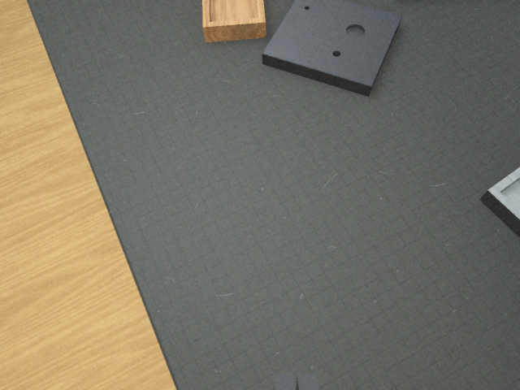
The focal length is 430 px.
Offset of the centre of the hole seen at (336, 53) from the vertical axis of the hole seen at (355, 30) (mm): 30
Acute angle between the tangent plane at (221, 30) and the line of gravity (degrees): 1
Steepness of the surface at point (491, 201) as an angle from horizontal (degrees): 90
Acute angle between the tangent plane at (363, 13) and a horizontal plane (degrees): 0
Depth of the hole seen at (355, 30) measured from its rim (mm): 3
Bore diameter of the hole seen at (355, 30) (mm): 15
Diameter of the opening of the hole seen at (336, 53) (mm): 6
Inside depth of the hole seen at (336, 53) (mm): 5
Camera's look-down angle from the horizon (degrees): 62
